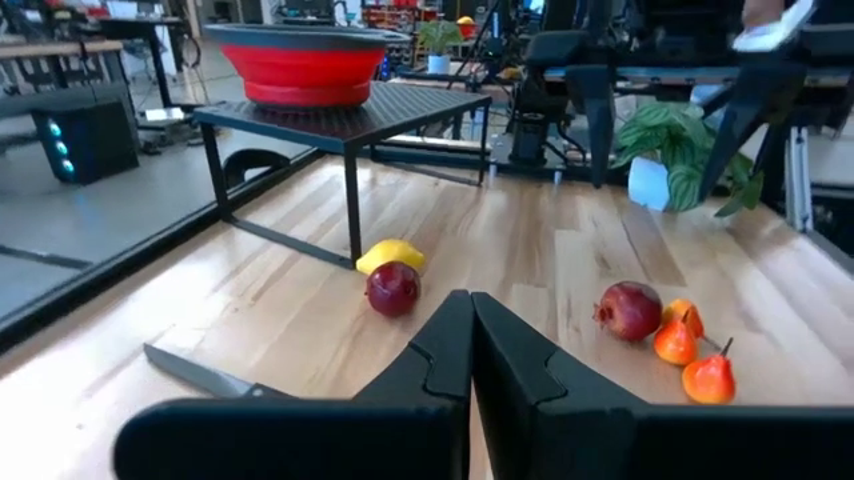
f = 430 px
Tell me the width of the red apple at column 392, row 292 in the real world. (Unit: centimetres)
around 4.5 centimetres
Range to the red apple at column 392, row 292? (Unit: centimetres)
around 36.5 centimetres
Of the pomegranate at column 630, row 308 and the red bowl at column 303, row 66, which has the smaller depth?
the pomegranate
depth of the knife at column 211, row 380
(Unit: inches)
around 11.9 inches
